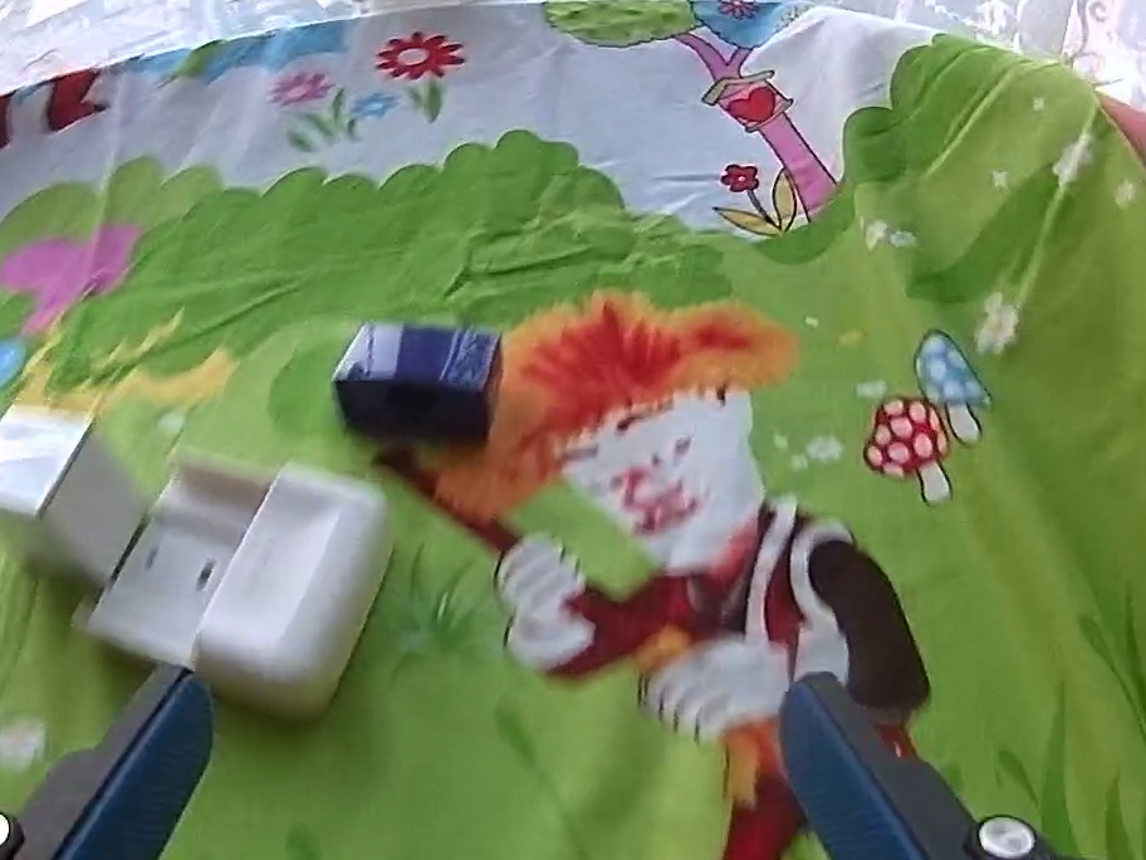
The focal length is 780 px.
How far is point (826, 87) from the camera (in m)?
0.287
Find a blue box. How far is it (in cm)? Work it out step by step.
Position in the image: (419, 377)
Endpoints: (333, 383), (497, 388)
Apparent size = sqrt((497 - 333)**2 + (388 - 383)**2) = 164 px
Real size ~ 5.2 cm
Distance = focal length * real size / apparent size = 780 * 5.2 / 164 = 24.7 cm
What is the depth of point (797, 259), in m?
0.280
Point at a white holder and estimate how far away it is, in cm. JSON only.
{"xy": [249, 582], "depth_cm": 18.7}
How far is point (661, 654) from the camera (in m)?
0.193
